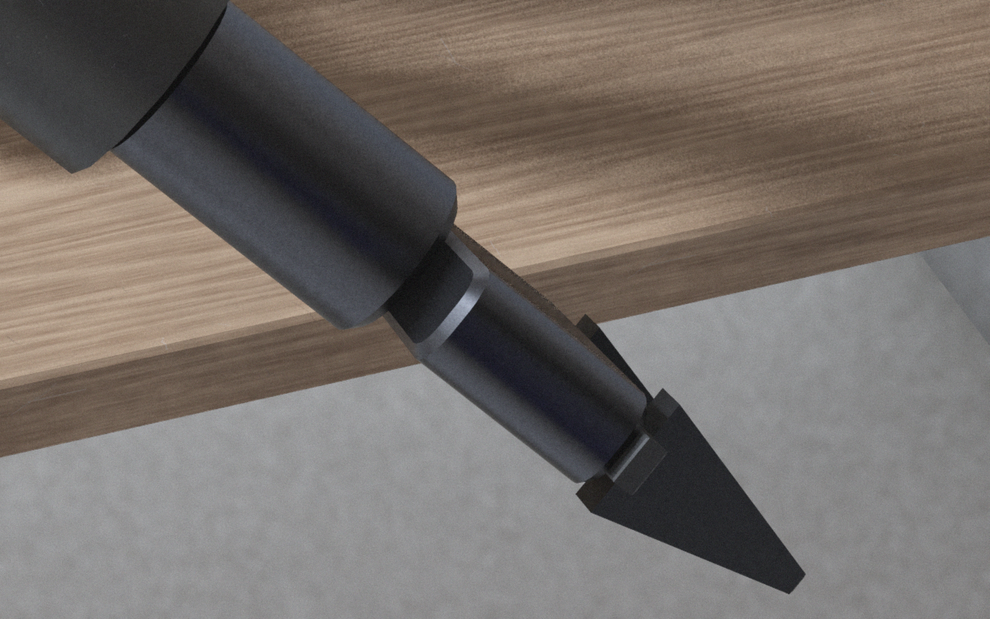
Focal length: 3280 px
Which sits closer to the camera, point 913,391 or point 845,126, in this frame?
Point 845,126
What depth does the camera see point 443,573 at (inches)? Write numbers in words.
Eighty-four inches
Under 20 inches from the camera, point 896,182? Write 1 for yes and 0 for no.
0
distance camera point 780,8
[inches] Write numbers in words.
Forty-six inches
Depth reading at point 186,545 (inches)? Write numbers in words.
Eighty-five inches
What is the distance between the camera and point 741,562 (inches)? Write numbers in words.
Twenty-nine inches
